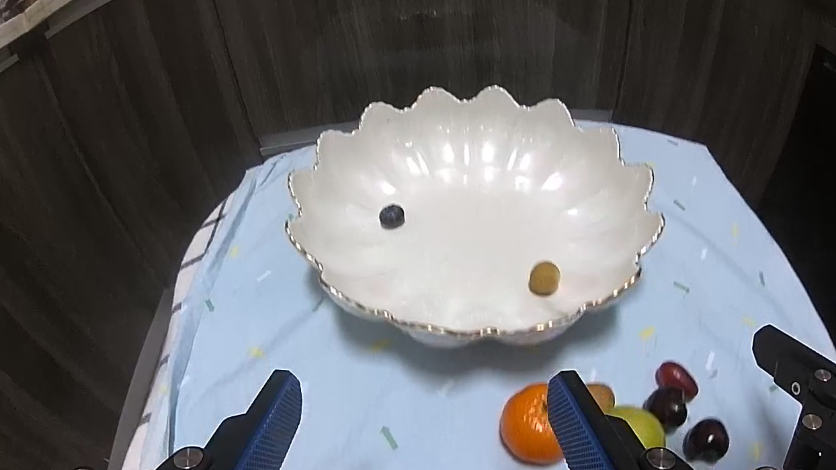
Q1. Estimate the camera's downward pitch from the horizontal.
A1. 43 degrees

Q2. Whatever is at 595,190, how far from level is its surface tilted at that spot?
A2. 53 degrees

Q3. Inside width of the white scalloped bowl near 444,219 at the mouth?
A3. 10.6 in

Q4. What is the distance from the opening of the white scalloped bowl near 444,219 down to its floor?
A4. 2.4 in

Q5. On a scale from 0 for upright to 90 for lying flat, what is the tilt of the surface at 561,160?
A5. 38 degrees

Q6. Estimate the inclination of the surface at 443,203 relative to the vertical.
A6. 89 degrees

